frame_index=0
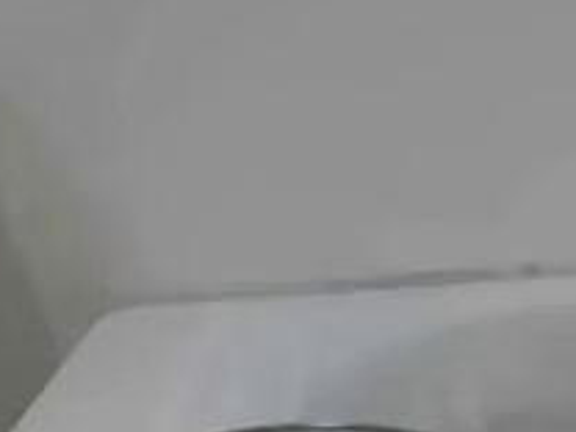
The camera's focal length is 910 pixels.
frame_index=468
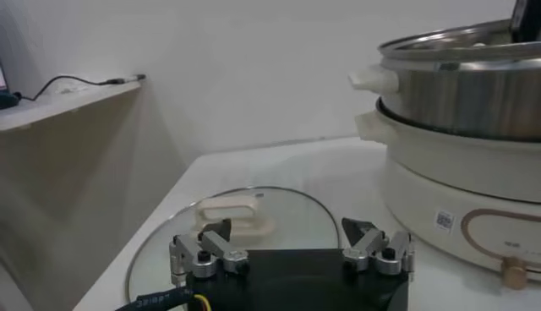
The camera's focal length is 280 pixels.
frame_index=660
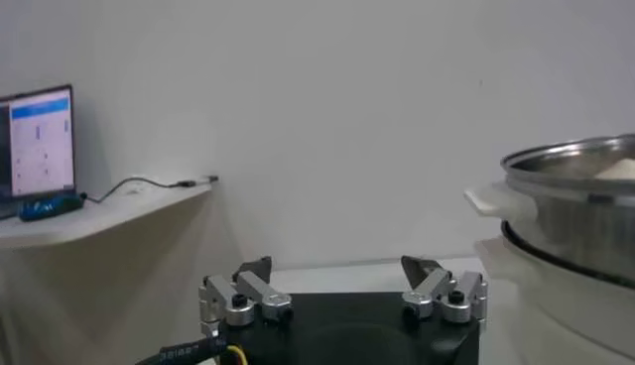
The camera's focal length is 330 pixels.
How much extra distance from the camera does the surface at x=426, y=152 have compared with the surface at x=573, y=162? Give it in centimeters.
23.6cm
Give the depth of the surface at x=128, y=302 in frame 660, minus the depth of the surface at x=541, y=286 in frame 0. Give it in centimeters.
13.6cm
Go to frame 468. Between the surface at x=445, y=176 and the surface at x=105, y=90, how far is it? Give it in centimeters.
60.8cm
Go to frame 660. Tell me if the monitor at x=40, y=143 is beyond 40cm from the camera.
Yes
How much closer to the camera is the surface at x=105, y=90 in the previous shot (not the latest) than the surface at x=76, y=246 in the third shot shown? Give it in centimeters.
21.1cm
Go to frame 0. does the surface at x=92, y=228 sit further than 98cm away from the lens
No
